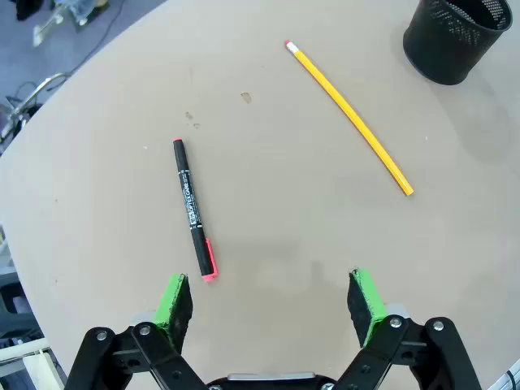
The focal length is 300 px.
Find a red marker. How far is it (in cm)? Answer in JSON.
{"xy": [194, 210], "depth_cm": 25.3}
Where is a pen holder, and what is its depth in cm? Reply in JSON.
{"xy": [458, 36], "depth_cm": 17.0}
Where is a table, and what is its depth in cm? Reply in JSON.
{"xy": [268, 88], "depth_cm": 26.6}
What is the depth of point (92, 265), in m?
0.274
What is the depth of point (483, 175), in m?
0.225
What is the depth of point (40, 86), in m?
1.140
